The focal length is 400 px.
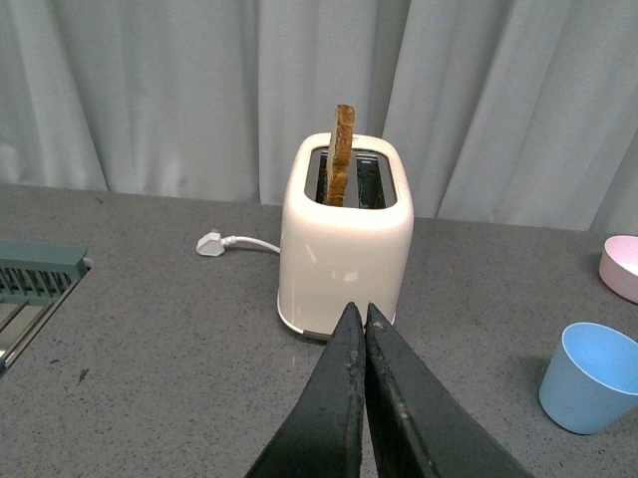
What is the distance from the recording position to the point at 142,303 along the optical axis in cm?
48.1

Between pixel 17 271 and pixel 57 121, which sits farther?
pixel 57 121

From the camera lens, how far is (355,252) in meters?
0.368

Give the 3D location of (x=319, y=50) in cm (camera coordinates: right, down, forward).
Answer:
(0.2, -26.5, 54.0)

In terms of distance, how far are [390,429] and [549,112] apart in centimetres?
63.3

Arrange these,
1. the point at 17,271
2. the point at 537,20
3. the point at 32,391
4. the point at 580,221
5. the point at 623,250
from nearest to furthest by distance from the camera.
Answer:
1. the point at 32,391
2. the point at 537,20
3. the point at 17,271
4. the point at 623,250
5. the point at 580,221

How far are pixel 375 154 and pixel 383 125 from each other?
0.162 meters

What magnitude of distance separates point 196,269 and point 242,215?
151mm

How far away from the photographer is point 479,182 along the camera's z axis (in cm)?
62.8

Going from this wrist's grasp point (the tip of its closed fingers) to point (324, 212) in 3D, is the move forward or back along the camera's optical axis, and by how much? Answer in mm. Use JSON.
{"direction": "forward", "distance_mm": 256}

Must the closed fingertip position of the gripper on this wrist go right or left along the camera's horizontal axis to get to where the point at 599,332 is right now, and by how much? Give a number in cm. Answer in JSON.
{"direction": "right", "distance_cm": 25.5}

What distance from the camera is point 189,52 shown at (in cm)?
55.7

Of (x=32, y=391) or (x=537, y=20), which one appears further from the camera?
(x=537, y=20)

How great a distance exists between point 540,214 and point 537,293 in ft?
0.618

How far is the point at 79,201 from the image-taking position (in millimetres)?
673

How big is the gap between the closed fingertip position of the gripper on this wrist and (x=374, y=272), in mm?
284

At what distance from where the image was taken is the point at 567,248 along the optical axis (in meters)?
0.636

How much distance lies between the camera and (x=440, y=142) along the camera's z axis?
61.1 centimetres

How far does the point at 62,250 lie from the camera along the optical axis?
55.3 cm

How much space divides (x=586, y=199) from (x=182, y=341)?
0.651 metres

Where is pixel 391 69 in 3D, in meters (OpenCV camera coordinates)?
(0.105, -0.253, 0.571)

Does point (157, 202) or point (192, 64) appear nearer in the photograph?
point (192, 64)

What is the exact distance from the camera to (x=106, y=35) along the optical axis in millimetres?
562

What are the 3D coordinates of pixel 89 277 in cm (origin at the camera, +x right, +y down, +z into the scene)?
(-30.0, 4.3, 51.7)

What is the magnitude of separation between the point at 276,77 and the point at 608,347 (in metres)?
0.515

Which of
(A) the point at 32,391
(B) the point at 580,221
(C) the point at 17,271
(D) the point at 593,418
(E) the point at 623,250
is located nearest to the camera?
(D) the point at 593,418

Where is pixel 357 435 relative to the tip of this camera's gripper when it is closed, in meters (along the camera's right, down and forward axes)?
(-0.004, 0.012, -0.039)
